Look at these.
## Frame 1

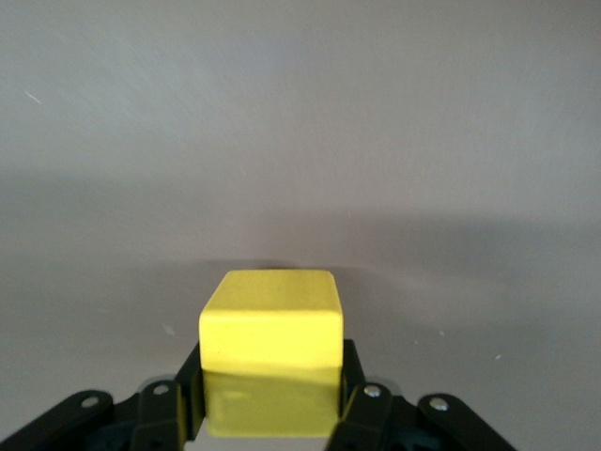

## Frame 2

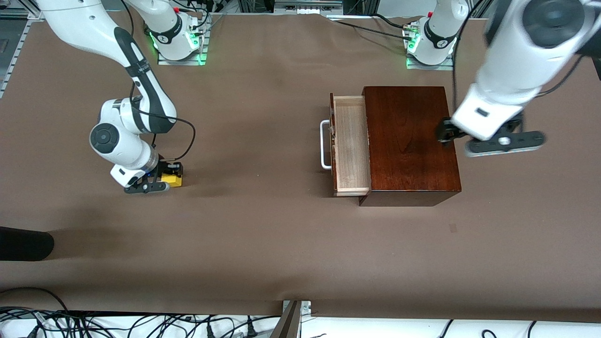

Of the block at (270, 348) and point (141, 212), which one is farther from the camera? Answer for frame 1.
point (141, 212)
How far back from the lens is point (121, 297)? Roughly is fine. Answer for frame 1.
208 mm
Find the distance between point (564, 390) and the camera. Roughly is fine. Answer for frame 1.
212 mm
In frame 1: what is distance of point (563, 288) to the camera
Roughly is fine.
200 mm
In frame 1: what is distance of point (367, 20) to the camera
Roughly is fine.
177 mm
